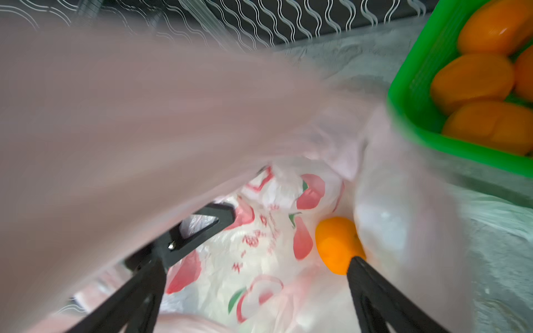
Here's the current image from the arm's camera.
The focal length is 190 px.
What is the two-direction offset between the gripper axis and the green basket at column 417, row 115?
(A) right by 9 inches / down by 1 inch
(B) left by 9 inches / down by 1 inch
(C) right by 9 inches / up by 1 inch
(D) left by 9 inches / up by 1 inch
C
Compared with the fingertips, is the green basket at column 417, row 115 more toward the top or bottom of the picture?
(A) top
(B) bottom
A
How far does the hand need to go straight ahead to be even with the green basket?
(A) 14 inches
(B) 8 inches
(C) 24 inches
B
